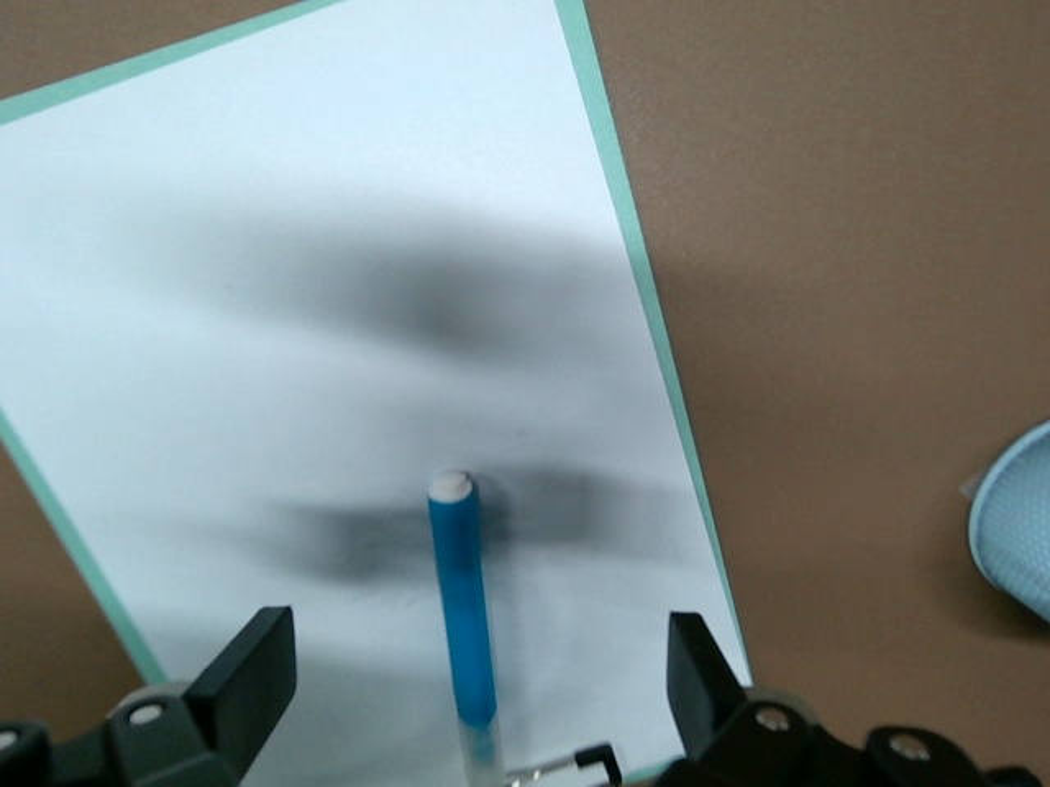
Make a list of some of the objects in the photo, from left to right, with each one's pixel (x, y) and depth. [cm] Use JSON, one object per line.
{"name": "white paper sheet", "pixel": [258, 291], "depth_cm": 20.3}
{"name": "blue marker", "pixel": [453, 500], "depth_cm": 21.3}
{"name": "light blue mesh cup", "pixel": [1009, 515], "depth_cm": 22.6}

